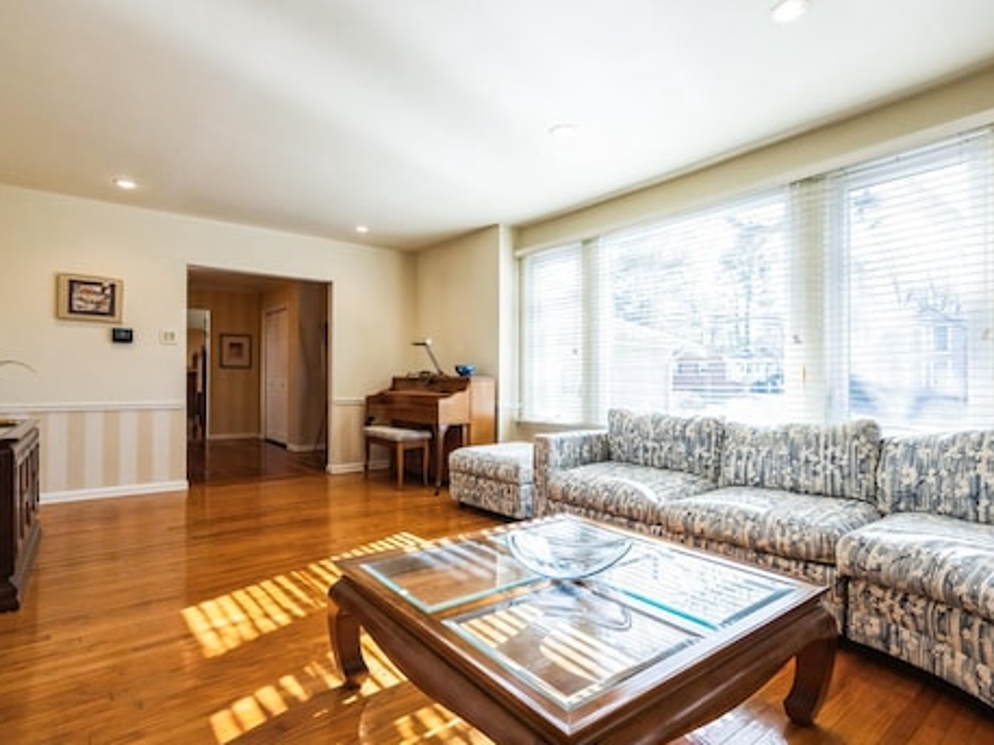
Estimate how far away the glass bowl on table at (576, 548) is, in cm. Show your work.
Edge pixels: (505, 543), (633, 543)
Actual span ≈ 38.8 cm
Span in pixels = 633 - 505 = 128 px
Focal length ≈ 540 px
Depth = focal length * actual span / span in pixels = 540 * 38.8 / 128 = 163.7 cm
